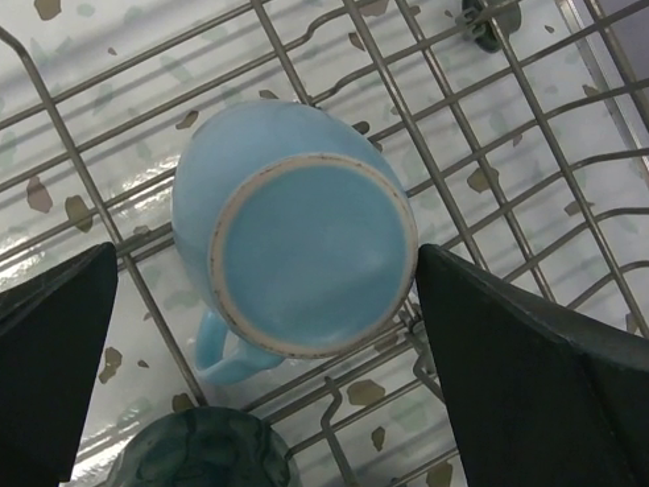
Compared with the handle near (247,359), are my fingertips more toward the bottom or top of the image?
Top
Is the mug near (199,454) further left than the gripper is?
Yep
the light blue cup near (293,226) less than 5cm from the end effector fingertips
Yep
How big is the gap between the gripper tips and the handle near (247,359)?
41mm
